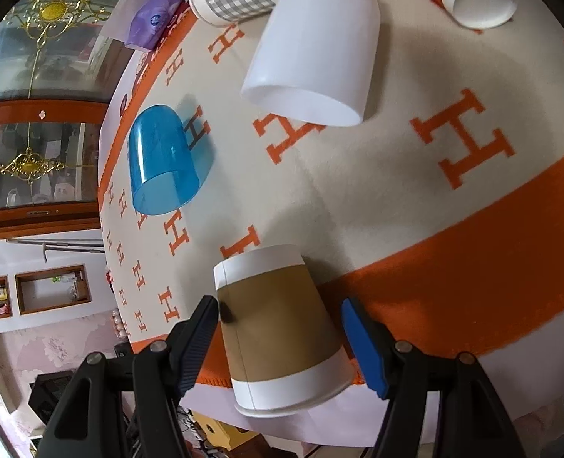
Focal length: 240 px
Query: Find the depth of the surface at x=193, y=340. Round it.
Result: 0.08m
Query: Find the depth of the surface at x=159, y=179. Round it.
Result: 0.18m
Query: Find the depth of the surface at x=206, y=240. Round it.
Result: 0.21m
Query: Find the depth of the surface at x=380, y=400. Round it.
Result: 0.12m
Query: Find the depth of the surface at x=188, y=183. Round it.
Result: 0.20m
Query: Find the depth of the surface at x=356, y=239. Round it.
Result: 0.13m
